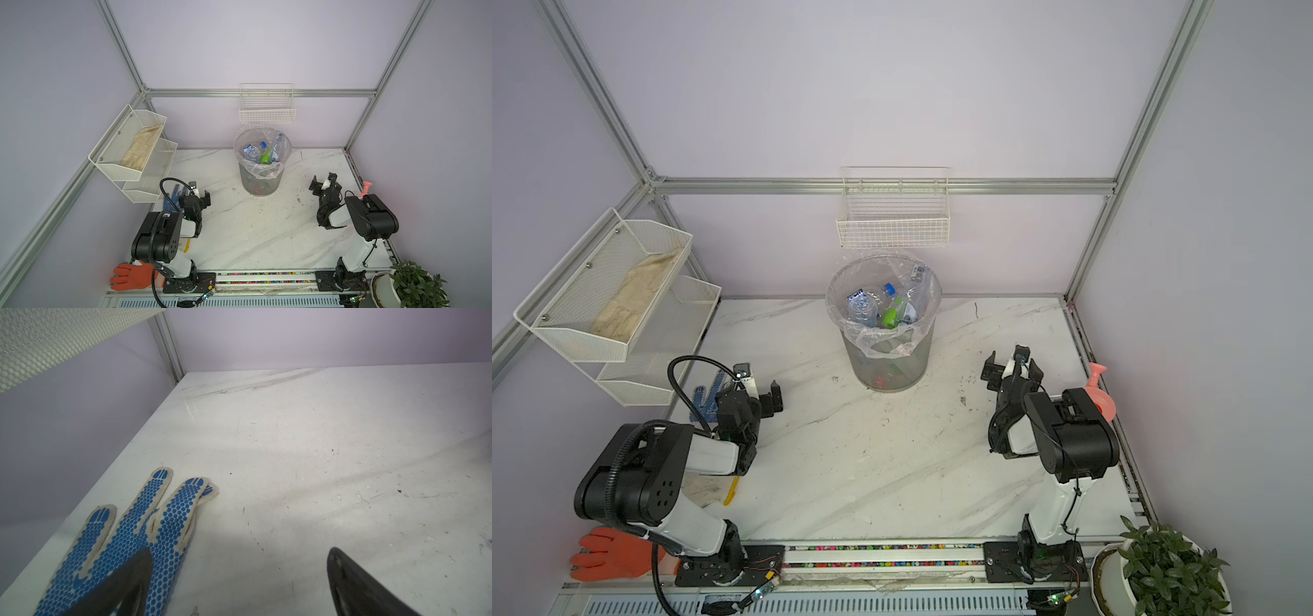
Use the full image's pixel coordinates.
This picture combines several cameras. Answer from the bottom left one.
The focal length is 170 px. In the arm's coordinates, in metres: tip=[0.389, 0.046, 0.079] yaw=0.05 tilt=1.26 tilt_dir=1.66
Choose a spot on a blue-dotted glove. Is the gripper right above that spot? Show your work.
Blue-dotted glove: pixel (133, 534)
Spot straight below the gripper: (250, 587)
Gap right in the picture ~ -0.112 m
Gap up in the picture ~ 0.043 m
Picture right, in the arm's axes = (cos(yaw), sin(yaw)) = (cos(0.05), sin(0.05)) = (0.999, 0.050)
Picture up, in the arm's axes = (-sin(yaw), cos(yaw)) = (-0.050, 0.999)
Move = gap right * picture right + gap up * picture up = -0.112 * (0.999, 0.050) + 0.043 * (-0.050, 0.999) = (-0.114, 0.037) m
Target = tip + move = (0.389, 0.046) + (-0.114, 0.037) = (0.275, 0.083) m
Length of the move = sqrt((-0.114)**2 + 0.037**2) = 0.120 m
Lined up (within 0.02 m)? 0.120 >= 0.02, so no
